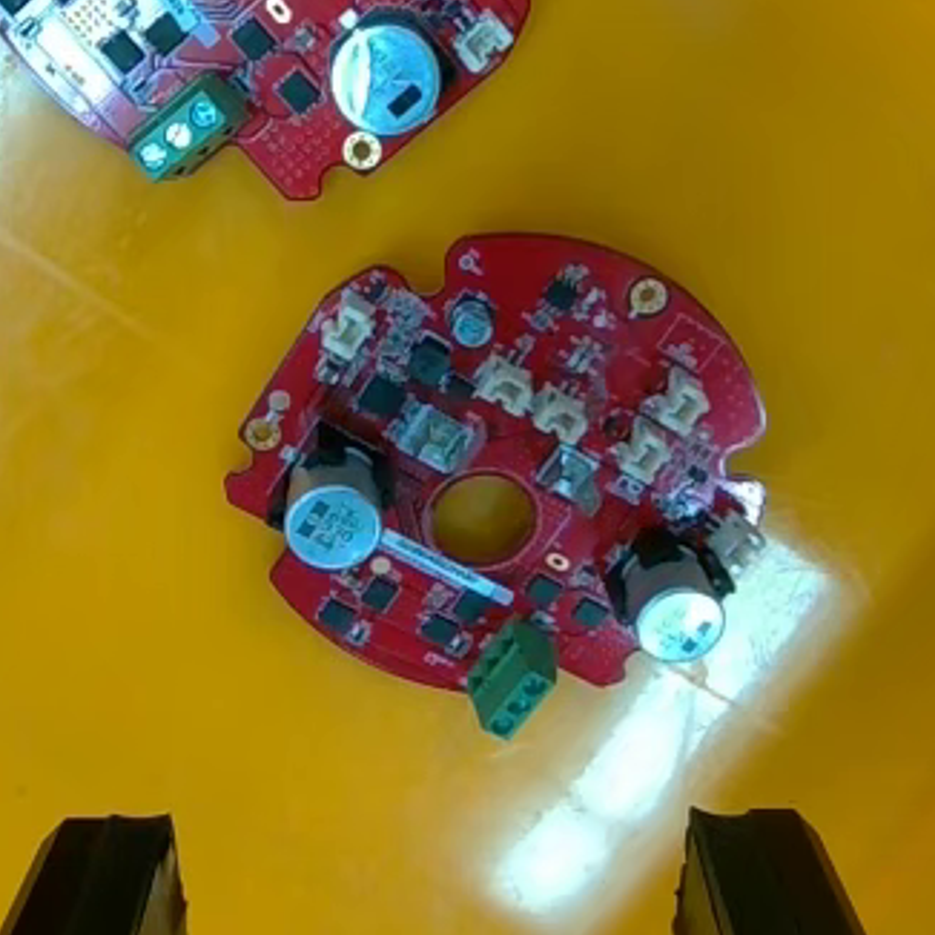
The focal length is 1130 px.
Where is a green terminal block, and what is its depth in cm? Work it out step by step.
Location: (511, 672)
Edge pixels: (479, 717), (544, 633)
Size in pixels = sqrt((544 - 479)^2 + (717 - 633)^2) = 106 px
Physical size: about 1.9 cm
Distance = focal length * physical size / size in pixels = 1130 * 1.9 / 106 = 20.3 cm
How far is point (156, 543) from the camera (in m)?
0.20
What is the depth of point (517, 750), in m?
0.22
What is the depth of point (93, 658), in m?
0.21
